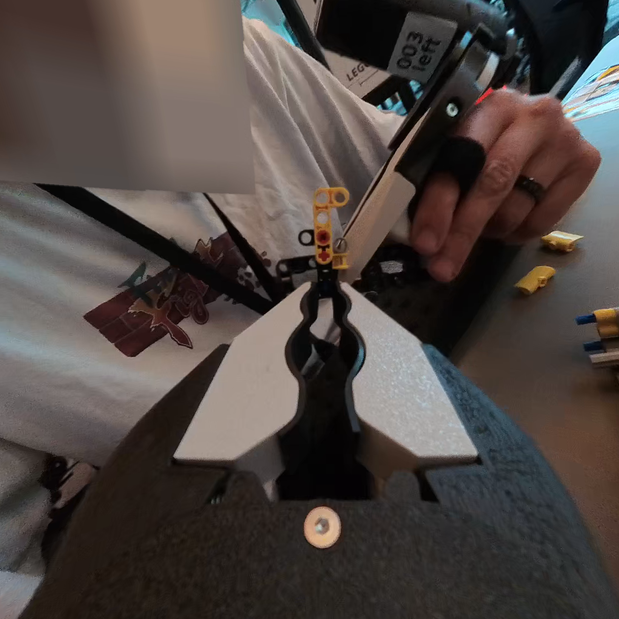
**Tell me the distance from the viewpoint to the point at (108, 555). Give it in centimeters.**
5.1cm.

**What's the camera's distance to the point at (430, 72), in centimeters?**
19.8cm.

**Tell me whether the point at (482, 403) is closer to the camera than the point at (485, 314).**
Yes.

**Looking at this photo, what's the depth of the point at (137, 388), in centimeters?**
24.5cm.

